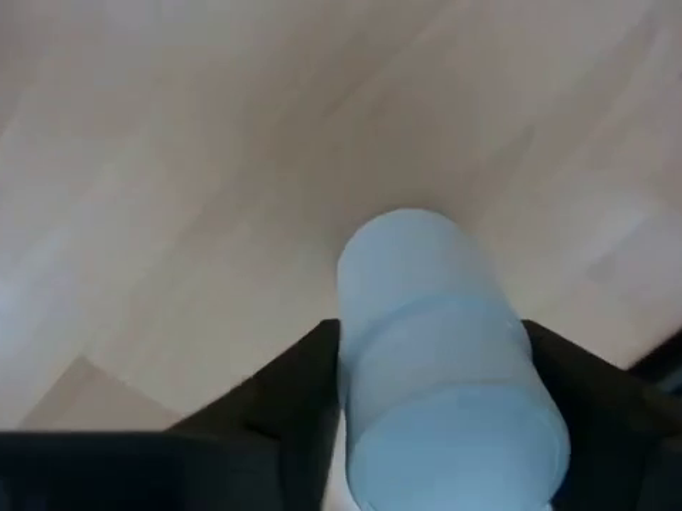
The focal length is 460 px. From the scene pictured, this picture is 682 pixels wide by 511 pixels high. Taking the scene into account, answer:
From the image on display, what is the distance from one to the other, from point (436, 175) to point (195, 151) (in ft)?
0.215

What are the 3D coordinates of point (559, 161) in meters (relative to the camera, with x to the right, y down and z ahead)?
(0.062, -0.027, 0.127)

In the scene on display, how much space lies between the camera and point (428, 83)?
118 mm

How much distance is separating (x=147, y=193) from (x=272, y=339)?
0.188 feet

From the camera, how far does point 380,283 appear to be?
0.324ft

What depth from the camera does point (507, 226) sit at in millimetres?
135

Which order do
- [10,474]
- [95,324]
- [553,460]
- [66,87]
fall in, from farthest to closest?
1. [95,324]
2. [66,87]
3. [553,460]
4. [10,474]

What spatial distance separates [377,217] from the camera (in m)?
0.132

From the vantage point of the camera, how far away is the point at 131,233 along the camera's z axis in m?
0.133

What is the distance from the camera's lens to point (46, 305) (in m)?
0.141

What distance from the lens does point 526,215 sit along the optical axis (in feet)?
0.439

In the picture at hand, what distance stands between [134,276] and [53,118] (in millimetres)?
46

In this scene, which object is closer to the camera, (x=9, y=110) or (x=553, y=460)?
(x=553, y=460)

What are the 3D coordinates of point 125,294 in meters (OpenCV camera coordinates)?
(-0.064, 0.012, 0.141)

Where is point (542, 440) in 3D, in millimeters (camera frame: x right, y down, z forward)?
(32, 29, 70)

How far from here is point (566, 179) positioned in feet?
0.425

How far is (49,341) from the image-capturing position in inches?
5.75

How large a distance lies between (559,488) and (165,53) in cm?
12.5

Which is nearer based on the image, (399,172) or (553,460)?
(553,460)

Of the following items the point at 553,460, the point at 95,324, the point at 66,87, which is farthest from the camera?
the point at 95,324

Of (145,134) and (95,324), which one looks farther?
(95,324)

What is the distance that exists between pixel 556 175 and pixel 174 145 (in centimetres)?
10.6

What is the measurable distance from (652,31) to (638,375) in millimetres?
115
